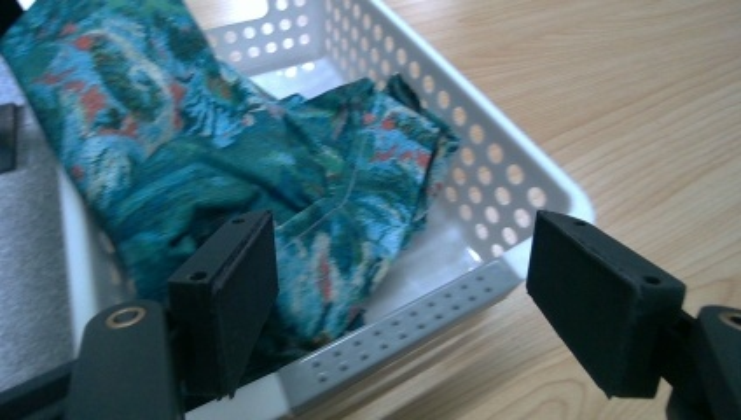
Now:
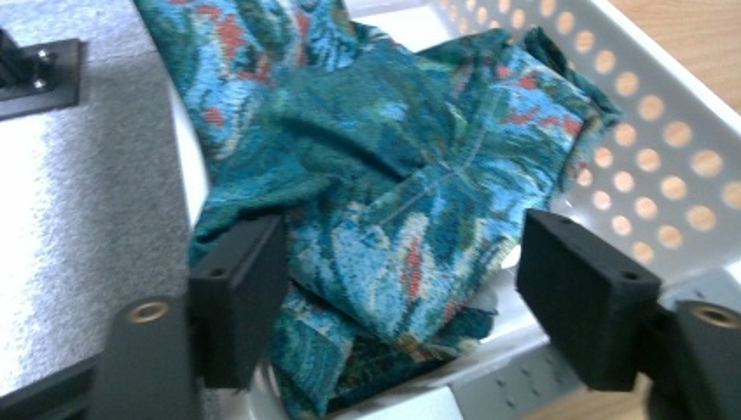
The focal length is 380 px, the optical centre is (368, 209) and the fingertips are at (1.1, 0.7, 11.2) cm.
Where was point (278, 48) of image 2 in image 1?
[147, 111]
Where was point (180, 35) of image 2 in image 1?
[50, 111]
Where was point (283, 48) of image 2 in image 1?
[153, 111]
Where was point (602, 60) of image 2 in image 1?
[442, 98]
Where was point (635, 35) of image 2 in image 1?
[458, 79]
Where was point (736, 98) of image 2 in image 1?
[582, 117]
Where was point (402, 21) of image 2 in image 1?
[302, 73]
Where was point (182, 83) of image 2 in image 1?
[57, 151]
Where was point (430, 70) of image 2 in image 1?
[314, 118]
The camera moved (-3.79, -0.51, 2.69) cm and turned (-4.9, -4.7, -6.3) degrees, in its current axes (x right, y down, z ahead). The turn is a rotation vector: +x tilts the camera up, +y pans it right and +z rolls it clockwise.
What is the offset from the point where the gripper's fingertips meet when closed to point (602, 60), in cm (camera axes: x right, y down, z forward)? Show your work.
In image 1: (442, 98)
Lens distortion: small
Without the rotation = (442, 98) rotated by (4.9, 4.7, 6.3) degrees = (492, 70)
Parallax in x = 492 - 602 = -110 px
Pixels from centre = 492 - 368 = 124 px
Depth = (focal length * move right - pixels from centre * move ahead) / parallax = (380 * (-3.79) - 124 * 2.69) / (-110) = (-1440.2 - 333.56) / (-110) = -1773.76 / (-110) = 16.1 cm
Right of the camera = (x - centre x) * depth / focal length = (602 - 368) * 16.1 / 380 = 9.9 cm
Down from the camera = (y - centre y) * depth / focal length = (60 - 209) * 16.1 / 380 = -6.3 cm
Offset = (right, down, depth) - fingertips = (9.9, -6.3, 16.1) - (1.1, 0.7, 11.2) = (8.8, -7.0, 4.9) cm
Would the fingertips close on that exact spot? no
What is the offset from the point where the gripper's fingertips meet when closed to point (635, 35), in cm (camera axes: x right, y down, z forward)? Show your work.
In image 1: (458, 79)
Lens distortion: small
Without the rotation = (458, 79) rotated by (4.9, 4.7, 6.3) degrees = (512, 51)
Parallax in x = 512 - 635 = -123 px
Pixels from centre = 512 - 368 = 144 px
Depth = (focal length * move right - pixels from centre * move ahead) / parallax = (380 * (-3.79) - 144 * 2.69) / (-123) = (-1440.2 - 387.36) / (-123) = -1827.56 / (-123) = 14.9 cm
Right of the camera ~ 10.6 cm
Down from the camera ~ -6.9 cm
Offset = (right, down, depth) - fingertips = (10.6, -6.9, 14.9) - (1.1, 0.7, 11.2) = (9.5, -7.6, 3.7) cm
Would the fingertips close on that exact spot? no
